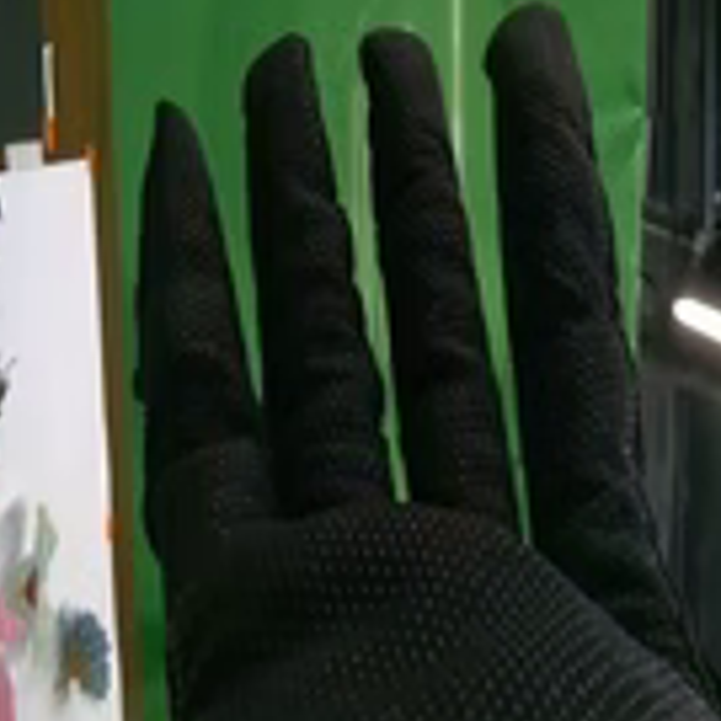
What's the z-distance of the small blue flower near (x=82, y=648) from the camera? Estimated at 0.404 m.
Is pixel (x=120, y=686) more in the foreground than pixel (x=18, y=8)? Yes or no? no
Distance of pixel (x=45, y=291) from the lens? That's 0.374 m.
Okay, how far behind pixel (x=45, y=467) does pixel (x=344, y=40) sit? It's 0.893 m deeper.
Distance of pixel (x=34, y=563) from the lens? Close to 0.354 m.
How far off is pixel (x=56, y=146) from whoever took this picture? 0.394 m or so.
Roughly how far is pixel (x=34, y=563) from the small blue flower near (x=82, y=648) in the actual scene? roughly 0.064 m
